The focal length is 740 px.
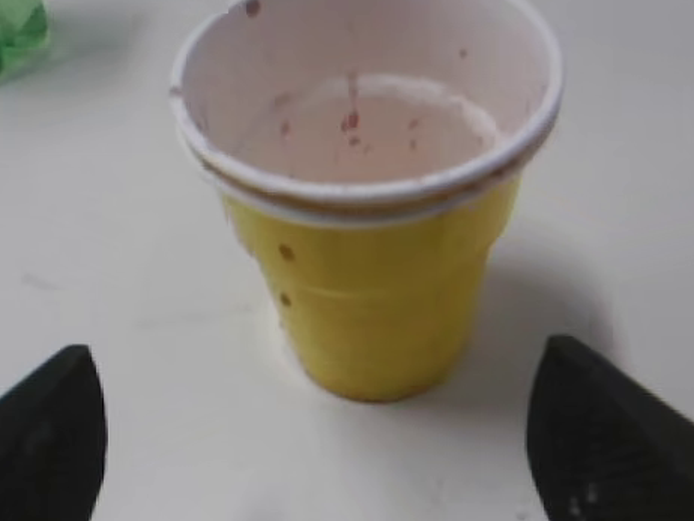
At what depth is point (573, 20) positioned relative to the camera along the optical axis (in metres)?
0.281

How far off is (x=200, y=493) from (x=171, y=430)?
0.018 m

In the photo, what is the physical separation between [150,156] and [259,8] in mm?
106

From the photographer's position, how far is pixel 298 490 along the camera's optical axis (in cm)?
16.6

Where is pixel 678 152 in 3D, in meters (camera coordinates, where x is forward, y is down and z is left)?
(0.230, -0.033, -0.101)

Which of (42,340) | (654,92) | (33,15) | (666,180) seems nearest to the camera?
(42,340)

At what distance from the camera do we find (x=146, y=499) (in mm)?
167

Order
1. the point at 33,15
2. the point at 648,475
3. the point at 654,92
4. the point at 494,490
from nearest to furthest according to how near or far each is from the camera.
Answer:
the point at 648,475 < the point at 494,490 < the point at 654,92 < the point at 33,15

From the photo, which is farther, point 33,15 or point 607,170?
point 33,15

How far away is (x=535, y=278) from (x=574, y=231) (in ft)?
0.070

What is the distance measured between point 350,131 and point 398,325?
51mm

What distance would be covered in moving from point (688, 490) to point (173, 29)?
0.877 feet

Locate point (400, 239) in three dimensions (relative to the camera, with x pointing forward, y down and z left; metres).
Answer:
(0.121, -0.003, -0.009)

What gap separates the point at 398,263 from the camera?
127 millimetres

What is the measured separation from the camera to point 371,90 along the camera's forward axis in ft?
0.560

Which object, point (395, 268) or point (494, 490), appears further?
point (494, 490)

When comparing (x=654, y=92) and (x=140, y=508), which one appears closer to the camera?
(x=140, y=508)

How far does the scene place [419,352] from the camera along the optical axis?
0.161 m

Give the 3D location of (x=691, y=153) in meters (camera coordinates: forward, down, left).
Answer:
(0.229, -0.033, -0.105)

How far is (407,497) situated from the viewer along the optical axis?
0.163 meters

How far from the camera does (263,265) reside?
141 mm

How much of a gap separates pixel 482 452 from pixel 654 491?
0.282ft

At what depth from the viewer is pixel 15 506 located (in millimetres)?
89
